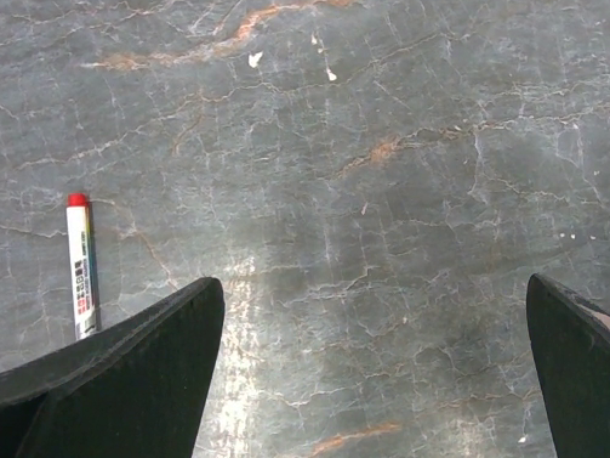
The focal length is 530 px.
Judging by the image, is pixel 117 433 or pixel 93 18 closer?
pixel 117 433

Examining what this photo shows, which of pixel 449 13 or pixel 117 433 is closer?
pixel 117 433

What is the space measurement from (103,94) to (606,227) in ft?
1.06

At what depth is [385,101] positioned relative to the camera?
1.063 feet

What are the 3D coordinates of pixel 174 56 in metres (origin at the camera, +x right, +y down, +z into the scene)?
(-0.077, -0.104, 0.328)

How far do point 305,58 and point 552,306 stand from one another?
0.815ft

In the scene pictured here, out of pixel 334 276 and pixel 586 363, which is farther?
pixel 334 276

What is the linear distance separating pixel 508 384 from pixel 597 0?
0.26m

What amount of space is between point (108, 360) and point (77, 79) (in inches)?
10.89

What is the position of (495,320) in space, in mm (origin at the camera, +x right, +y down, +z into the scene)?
(120, 57, 316)

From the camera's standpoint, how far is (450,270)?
31.8 cm

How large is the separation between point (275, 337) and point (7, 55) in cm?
22.8

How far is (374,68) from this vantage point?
0.33 meters

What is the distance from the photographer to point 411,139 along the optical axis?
1.058 ft

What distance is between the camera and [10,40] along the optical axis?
0.33m

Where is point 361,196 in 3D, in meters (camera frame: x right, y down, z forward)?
(0.036, -0.020, 0.321)

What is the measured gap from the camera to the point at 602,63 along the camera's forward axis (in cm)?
32.2

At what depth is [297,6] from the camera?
328 millimetres

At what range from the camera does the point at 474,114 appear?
0.32 metres

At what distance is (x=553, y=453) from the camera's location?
31.1cm

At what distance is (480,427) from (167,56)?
0.972 ft
